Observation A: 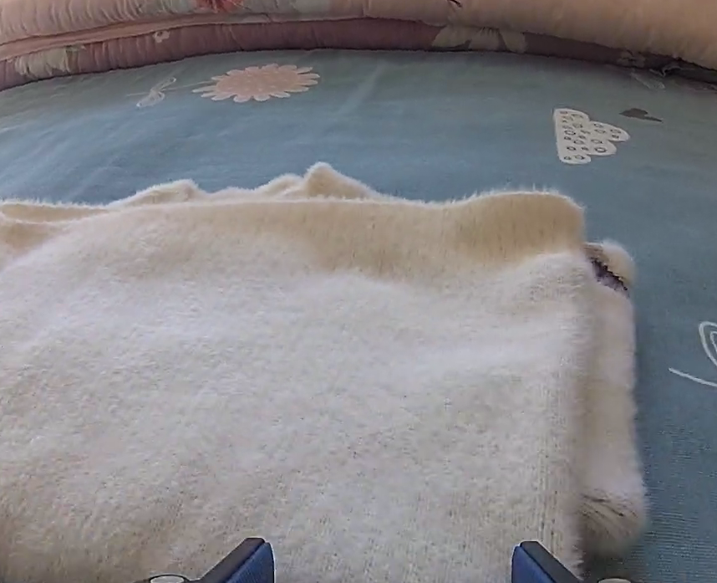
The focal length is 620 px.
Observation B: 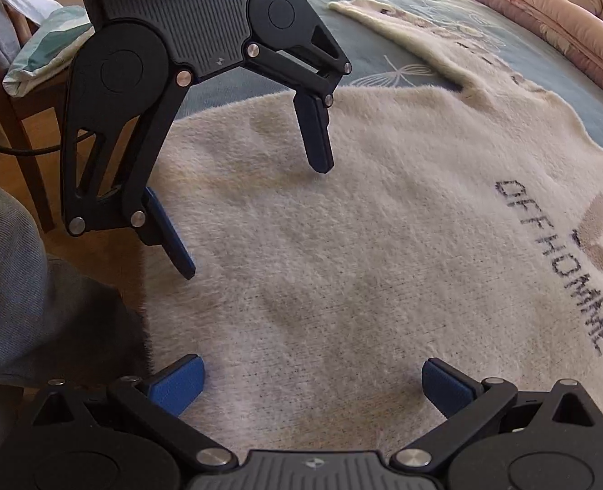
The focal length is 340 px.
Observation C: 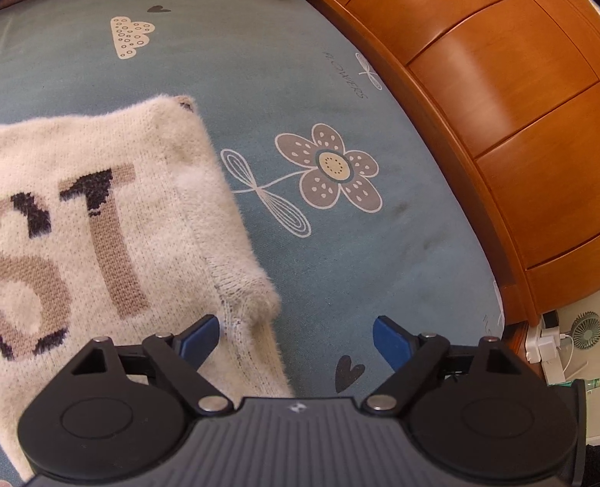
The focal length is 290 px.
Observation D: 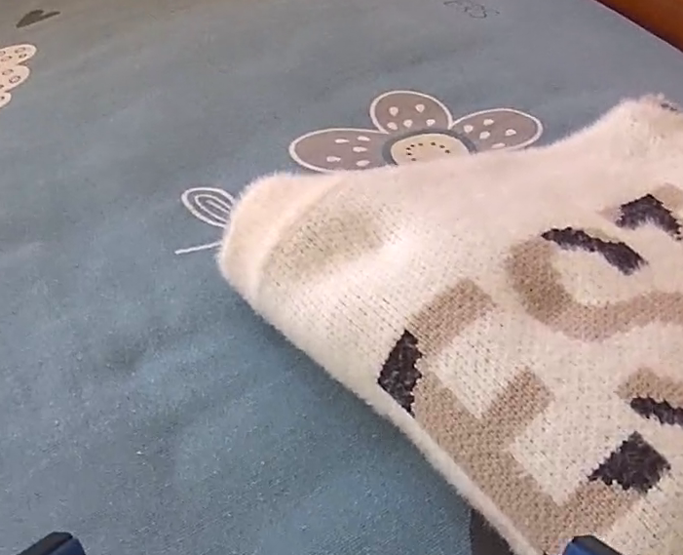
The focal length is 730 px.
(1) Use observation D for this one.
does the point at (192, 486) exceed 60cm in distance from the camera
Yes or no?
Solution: No
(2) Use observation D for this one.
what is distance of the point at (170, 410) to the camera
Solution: 30.4cm
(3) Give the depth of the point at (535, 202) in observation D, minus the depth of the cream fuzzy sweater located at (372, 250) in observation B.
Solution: 12.0cm
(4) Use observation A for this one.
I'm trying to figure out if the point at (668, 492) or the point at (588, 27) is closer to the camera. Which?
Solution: The point at (668, 492)
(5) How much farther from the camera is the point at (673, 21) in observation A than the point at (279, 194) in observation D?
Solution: 30.9cm
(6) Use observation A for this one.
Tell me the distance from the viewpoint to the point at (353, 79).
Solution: 63.6cm
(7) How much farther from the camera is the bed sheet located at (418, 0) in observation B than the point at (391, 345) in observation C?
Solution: 51.6cm
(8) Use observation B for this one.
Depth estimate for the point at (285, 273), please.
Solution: 17.8cm
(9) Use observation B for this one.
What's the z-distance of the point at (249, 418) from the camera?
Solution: 13.5cm
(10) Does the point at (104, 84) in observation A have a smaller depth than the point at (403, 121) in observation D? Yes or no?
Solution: No
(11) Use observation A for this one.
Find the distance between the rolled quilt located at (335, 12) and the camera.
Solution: 70.5cm
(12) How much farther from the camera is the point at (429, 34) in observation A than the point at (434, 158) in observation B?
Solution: 48.3cm
